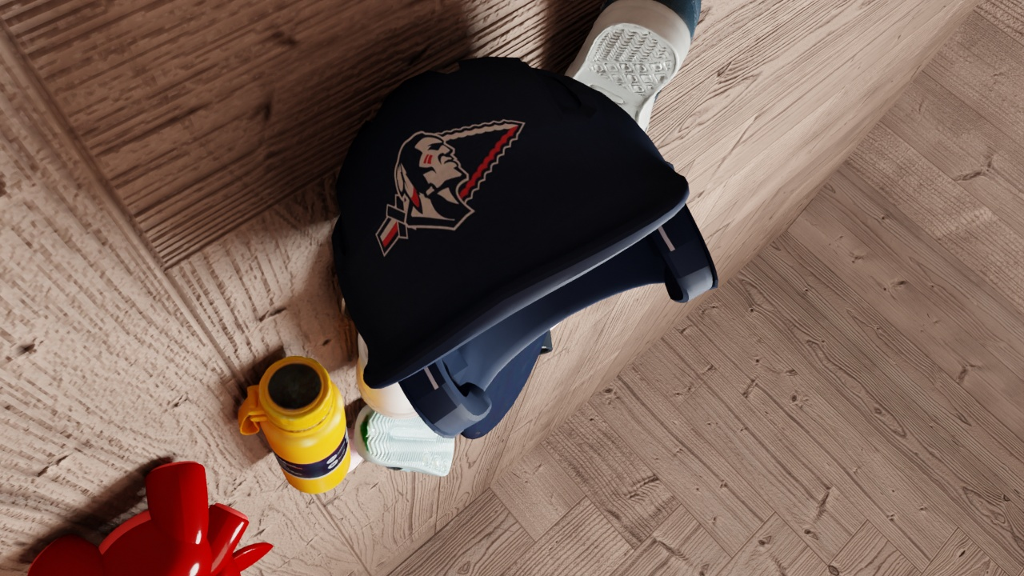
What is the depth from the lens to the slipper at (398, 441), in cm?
98.4
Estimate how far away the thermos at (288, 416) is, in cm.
72.1
